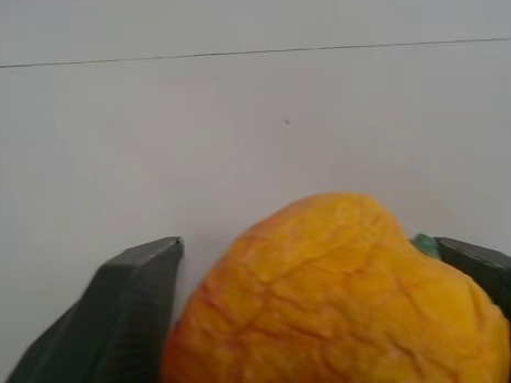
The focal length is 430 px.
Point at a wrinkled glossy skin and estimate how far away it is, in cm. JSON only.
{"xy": [333, 354], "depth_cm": 5.8}
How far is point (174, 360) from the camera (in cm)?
6.4
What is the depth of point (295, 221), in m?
0.073
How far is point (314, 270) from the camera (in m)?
0.066
